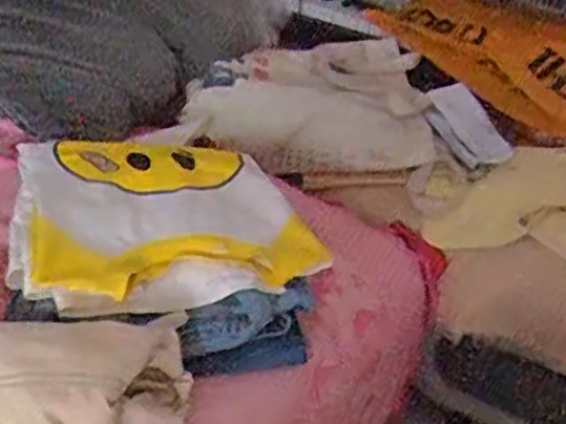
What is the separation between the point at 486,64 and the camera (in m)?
1.048

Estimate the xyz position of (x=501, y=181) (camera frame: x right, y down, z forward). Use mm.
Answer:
(281, -40, 942)

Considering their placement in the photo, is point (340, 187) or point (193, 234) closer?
point (193, 234)

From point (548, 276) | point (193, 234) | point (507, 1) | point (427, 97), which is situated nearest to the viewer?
point (193, 234)

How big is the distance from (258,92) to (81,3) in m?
0.251

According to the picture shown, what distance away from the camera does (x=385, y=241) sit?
3.031 ft

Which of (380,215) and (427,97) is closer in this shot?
(380,215)

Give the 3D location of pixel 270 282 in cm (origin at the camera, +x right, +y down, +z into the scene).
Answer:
(-1.1, 6.1, 63.4)

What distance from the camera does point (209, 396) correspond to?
577mm

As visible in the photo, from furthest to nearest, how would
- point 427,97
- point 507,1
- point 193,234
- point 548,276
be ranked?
point 507,1 > point 427,97 > point 548,276 > point 193,234

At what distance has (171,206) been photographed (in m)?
0.671

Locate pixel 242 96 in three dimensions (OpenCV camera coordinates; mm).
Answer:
(-50, -143, 905)

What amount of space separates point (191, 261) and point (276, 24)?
0.633 m

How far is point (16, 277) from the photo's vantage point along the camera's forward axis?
1.964 feet

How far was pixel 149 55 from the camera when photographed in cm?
98.0

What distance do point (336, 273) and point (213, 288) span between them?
0.166 metres

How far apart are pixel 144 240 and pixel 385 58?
601 millimetres

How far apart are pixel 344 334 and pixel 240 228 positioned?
15.2 cm

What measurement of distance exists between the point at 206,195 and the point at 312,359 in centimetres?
18.2

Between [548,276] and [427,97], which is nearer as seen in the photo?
[548,276]

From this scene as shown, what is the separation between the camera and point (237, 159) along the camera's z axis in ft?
2.565

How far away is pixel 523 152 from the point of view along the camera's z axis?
948mm

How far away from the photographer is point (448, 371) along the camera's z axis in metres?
0.926
